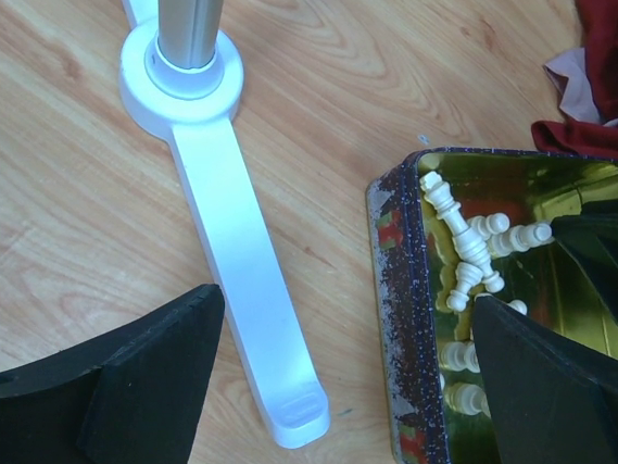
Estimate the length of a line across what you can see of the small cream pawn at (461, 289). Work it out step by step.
Physical size ~ 2.8 cm
Edge pixels: (454, 309), (472, 265)
Apparent size = sqrt((472 - 454)**2 + (309 - 265)**2) = 48 px
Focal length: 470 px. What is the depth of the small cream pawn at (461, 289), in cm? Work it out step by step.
Distance = focal length * physical size / apparent size = 470 * 2.8 / 48 = 27.4 cm
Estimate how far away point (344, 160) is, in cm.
27.8
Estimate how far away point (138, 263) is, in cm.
22.6
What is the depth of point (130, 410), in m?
0.089
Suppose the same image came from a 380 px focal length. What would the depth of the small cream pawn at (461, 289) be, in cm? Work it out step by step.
Distance = focal length * physical size / apparent size = 380 * 2.8 / 48 = 22.2 cm
